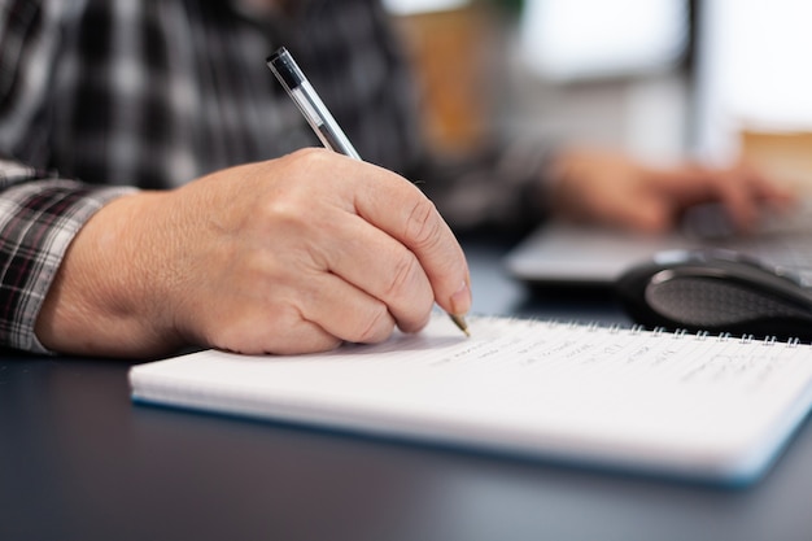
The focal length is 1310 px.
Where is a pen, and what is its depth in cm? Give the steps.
Pixel: (319, 120)
Edge pixels: (275, 52), (470, 335)
Apparent span = sqrt((470 - 275)^2 + (335 - 52)^2) = 344 px
Physical span: about 13.8 cm
Distance = focal length * physical span / apparent span = 1310 * 13.8 / 344 = 52.6 cm
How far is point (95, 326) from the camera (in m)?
0.550
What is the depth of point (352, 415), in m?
0.436
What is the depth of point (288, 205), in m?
0.503
